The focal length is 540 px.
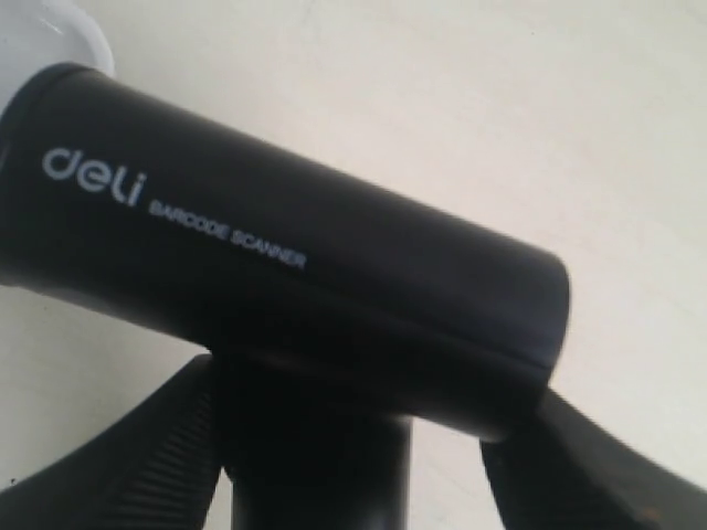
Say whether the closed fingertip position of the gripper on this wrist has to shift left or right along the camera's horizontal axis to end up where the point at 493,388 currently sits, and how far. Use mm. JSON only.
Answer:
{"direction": "right", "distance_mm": 23}

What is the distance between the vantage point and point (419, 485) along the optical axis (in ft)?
0.68

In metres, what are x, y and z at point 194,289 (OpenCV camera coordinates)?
(-0.024, 0.007, 0.085)

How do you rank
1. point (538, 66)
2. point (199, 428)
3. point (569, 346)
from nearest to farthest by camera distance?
point (199, 428) → point (569, 346) → point (538, 66)

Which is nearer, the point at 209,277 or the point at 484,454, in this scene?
the point at 209,277

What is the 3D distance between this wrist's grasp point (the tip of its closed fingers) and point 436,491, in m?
0.11

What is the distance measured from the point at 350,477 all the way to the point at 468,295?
0.04 m

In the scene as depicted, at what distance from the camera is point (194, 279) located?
0.08m

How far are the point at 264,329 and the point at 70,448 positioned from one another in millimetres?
142

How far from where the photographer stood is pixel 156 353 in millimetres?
199

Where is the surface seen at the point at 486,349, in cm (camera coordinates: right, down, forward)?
(2.1, 1.6, 8.5)

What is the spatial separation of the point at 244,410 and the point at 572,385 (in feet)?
0.55

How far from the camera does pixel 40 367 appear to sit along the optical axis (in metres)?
0.19

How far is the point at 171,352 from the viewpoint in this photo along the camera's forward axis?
7.87 inches

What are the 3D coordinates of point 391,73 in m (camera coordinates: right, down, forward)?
(0.017, -0.074, 0.236)

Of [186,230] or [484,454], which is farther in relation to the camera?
[484,454]

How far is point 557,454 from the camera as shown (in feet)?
0.27

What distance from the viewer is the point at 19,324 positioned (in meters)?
0.20

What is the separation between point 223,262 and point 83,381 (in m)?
0.14

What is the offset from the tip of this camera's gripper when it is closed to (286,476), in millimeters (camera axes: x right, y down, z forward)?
(-11, 11, -20)

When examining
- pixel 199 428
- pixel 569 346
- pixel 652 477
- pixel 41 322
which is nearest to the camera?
pixel 652 477

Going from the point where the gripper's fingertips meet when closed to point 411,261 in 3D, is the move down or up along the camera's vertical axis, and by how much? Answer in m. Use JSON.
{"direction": "up", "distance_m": 0.029}

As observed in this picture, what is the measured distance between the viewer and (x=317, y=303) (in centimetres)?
8.4

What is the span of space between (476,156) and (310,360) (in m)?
0.17

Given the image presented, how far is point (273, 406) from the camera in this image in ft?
0.33

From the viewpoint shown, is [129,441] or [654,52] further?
[654,52]

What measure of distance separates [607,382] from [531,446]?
158 mm
